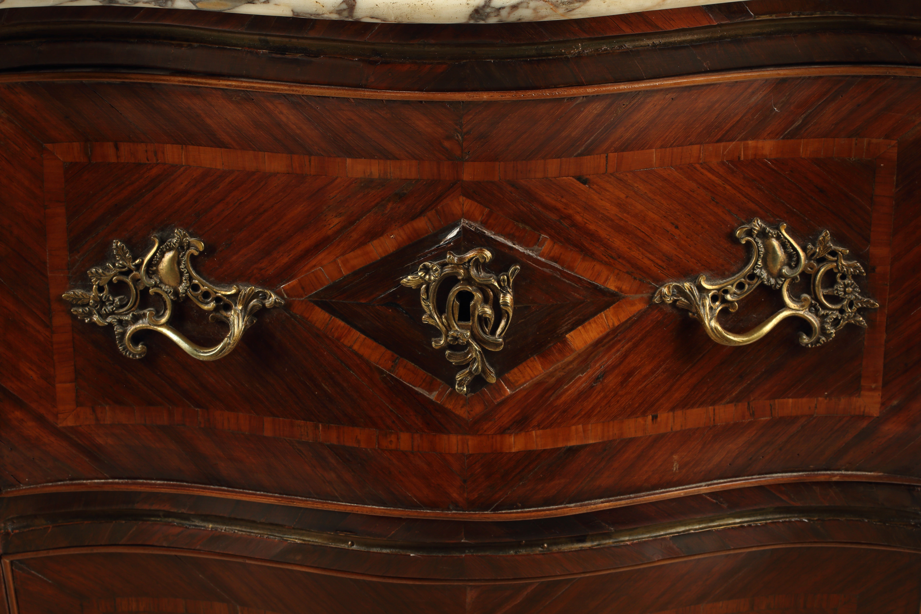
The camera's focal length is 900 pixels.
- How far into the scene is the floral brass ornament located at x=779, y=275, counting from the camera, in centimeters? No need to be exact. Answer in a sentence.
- The camera sees the floral brass ornament located at x=779, y=275 at a depth of 56 centimeters.
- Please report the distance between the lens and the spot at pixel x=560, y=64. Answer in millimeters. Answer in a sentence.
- From the lens, the spot at pixel x=560, y=64 is about 530 millimeters away.
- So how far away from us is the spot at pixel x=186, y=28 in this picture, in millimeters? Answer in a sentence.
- Along the camera's viewing axis, the spot at pixel x=186, y=28 is 533 millimeters out.
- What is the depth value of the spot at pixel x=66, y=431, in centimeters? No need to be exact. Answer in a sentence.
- Along the camera's viewing axis, the spot at pixel x=66, y=431 is 61 centimeters out.
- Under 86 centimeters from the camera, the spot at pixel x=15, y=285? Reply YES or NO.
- YES.
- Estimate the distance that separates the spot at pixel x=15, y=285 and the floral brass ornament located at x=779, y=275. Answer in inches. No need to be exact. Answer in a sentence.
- Going straight from the spot at pixel x=15, y=285 to the floral brass ornament located at x=779, y=275 covers 19 inches.
